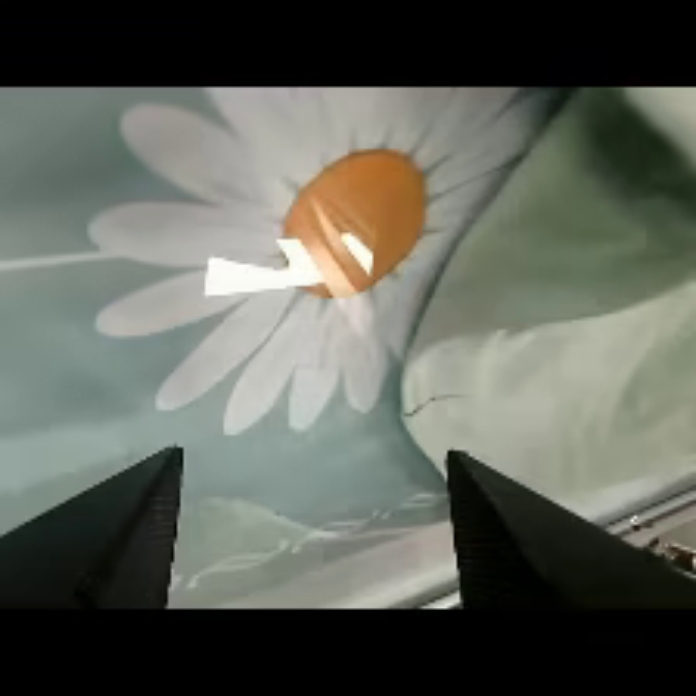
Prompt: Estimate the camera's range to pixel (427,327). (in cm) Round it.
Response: 21 cm

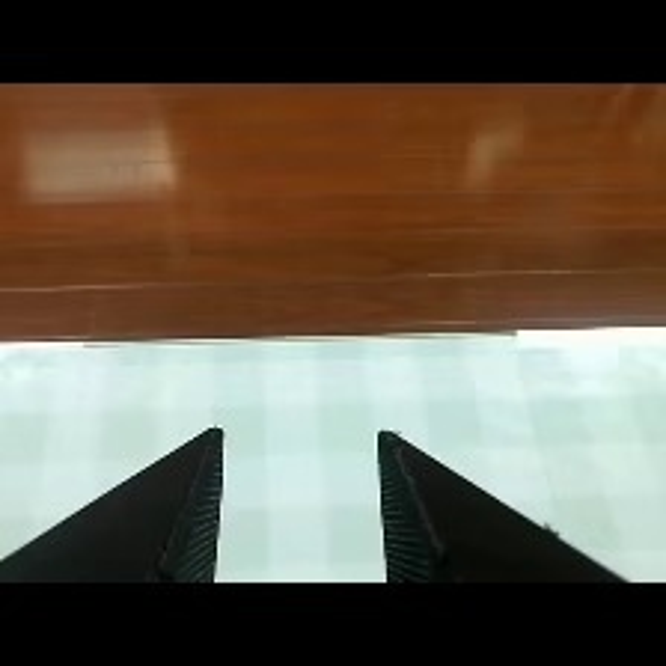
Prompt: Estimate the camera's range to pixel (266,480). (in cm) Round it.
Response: 49 cm

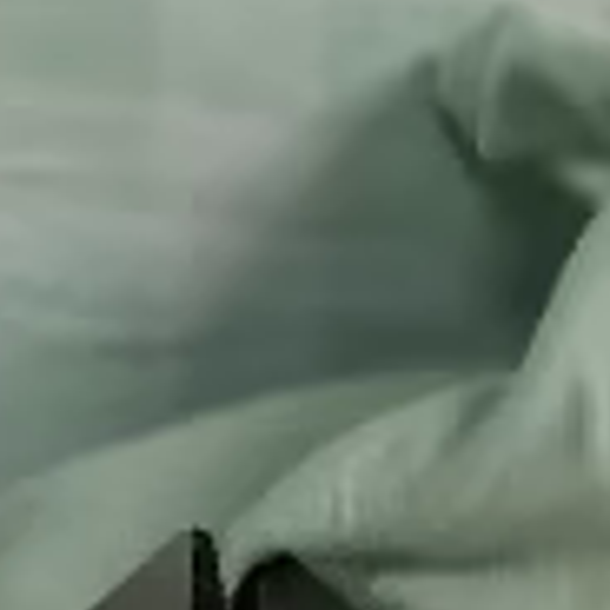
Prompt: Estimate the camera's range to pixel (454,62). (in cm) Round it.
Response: 35 cm

